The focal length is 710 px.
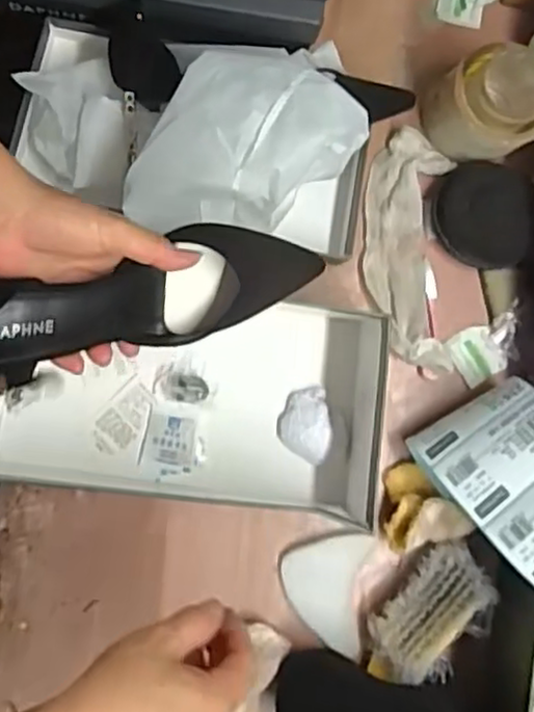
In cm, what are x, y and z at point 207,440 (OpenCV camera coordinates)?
(-5.3, 6.1, 62.8)

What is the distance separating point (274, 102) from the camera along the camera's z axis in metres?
0.498

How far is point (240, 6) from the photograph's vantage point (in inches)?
21.37

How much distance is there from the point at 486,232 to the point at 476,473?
0.191 m

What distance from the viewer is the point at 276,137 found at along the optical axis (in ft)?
1.630

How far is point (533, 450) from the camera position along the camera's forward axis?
1.874ft

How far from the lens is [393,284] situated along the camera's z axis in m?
0.644

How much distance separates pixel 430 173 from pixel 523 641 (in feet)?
1.254

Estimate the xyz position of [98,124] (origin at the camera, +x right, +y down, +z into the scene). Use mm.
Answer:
(-145, -199, 570)

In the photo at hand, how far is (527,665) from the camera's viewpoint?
645mm

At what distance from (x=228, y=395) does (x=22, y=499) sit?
0.607 feet

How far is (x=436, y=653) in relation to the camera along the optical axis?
61.3cm

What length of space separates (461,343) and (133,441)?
29.6 centimetres

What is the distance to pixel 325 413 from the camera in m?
0.625

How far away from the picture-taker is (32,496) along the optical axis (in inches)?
23.73

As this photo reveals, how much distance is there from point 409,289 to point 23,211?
1.206ft

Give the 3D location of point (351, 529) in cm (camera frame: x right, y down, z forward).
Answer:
(6.4, 12.8, 63.9)

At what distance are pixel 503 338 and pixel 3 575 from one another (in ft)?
1.502
